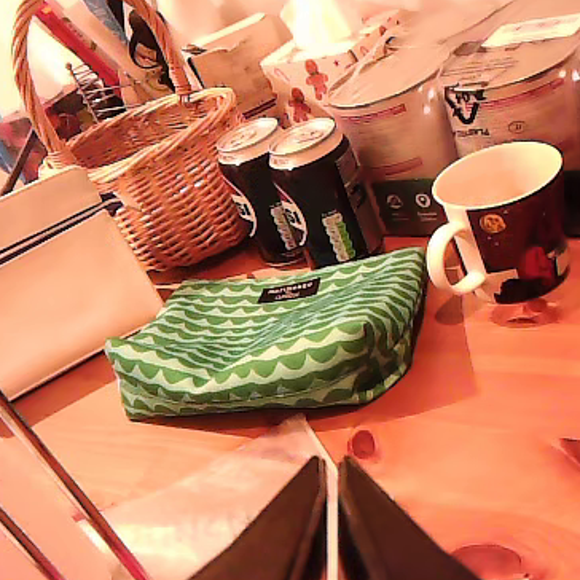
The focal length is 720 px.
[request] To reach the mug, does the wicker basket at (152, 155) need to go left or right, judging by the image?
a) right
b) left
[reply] a
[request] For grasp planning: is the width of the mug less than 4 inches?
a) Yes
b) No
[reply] a
